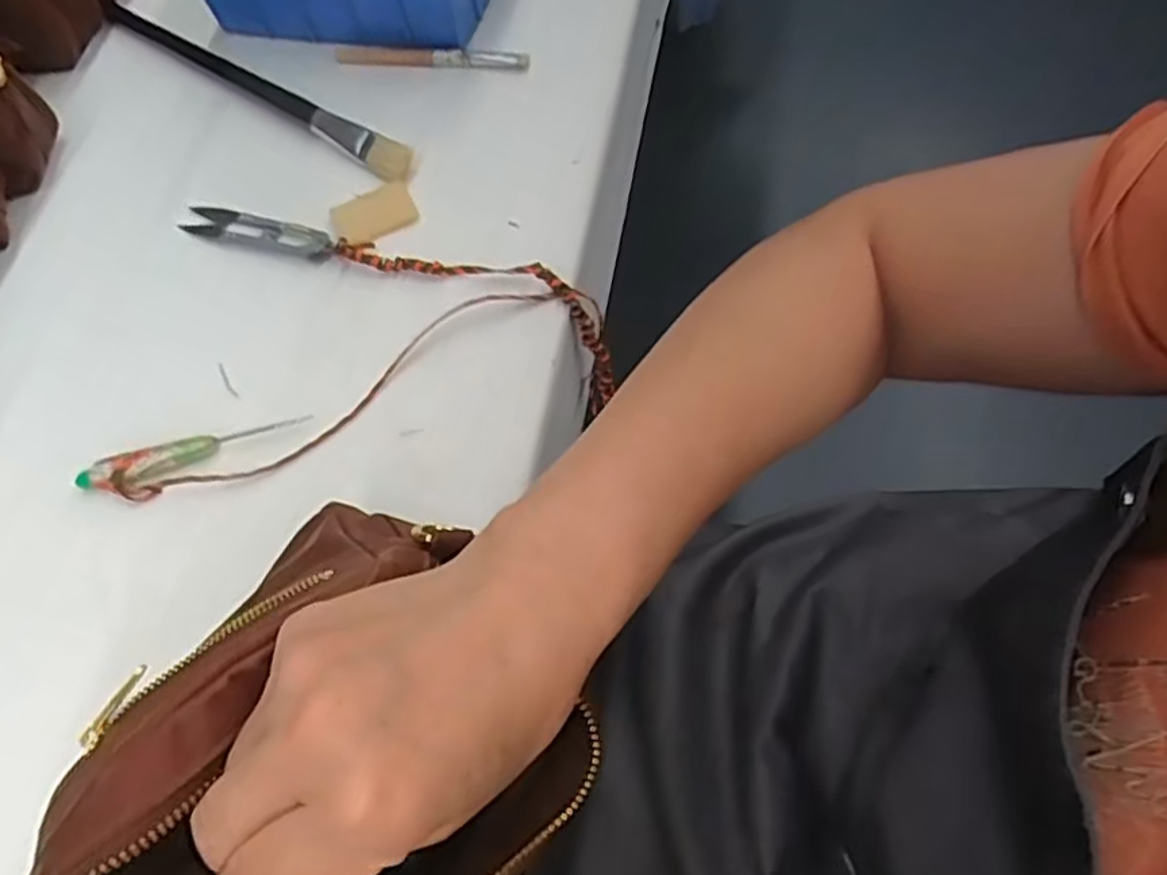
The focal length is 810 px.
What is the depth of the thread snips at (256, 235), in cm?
46.1
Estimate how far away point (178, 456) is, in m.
0.392
